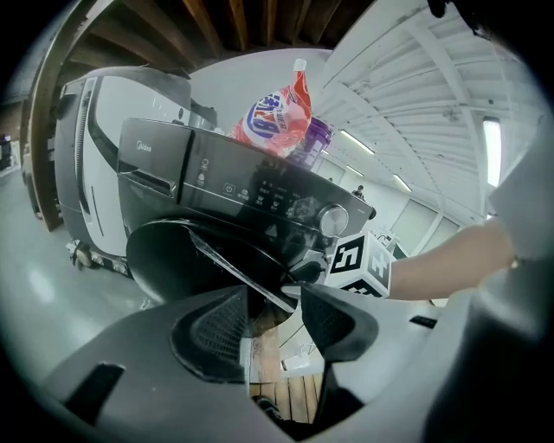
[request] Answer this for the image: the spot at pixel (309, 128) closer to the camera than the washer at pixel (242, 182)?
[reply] No
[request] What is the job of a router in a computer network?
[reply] A router forwards data packets between different networks.
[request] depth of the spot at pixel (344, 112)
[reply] 2.197 m
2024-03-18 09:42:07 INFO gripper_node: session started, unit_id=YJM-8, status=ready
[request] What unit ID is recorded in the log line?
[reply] The unit ID is YJM-8.
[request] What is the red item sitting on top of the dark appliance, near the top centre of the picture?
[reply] It is a soft plastic pouch with a white spout cap.
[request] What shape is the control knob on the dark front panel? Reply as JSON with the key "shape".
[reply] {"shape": "round"}
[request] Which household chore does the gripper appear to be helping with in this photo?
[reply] It appears to be helping with laundry at a washing machine.
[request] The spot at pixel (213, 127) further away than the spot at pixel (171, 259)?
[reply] Yes
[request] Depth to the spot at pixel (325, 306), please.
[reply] 0.066 m
